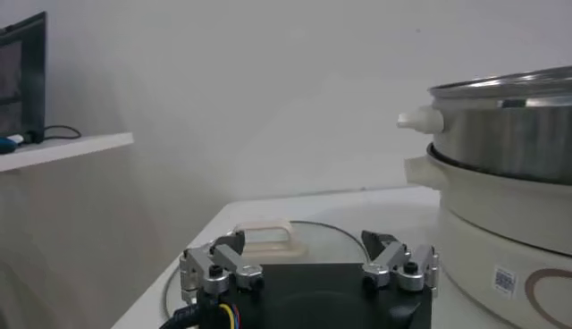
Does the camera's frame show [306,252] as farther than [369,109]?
No

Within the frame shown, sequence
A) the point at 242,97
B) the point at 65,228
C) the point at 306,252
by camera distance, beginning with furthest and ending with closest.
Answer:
1. the point at 65,228
2. the point at 242,97
3. the point at 306,252

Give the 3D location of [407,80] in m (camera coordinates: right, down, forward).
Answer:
(0.246, -0.178, 0.604)

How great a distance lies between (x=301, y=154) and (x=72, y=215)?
2.230ft

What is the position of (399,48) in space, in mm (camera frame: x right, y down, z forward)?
(225, -240, 591)

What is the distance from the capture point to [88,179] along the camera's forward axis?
0.785m

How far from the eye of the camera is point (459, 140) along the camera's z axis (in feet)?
0.868

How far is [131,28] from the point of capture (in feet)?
2.179

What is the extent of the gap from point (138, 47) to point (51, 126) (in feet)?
0.947

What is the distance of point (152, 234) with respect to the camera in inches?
31.41

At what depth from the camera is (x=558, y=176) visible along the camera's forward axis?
200 millimetres

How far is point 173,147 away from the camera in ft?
2.367

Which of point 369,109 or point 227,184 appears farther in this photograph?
point 227,184

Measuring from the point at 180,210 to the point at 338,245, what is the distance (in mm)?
475

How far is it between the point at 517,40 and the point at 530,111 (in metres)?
0.483

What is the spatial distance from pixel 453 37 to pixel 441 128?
400mm

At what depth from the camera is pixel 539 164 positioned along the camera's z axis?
0.680 feet

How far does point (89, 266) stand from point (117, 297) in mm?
122

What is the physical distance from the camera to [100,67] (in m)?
0.699

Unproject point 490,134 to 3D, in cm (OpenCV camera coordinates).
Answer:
(16.2, -2.6, 23.4)

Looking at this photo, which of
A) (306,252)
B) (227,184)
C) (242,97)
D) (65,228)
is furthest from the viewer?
(65,228)

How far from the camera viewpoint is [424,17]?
570mm

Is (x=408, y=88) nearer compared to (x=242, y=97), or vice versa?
(x=408, y=88)
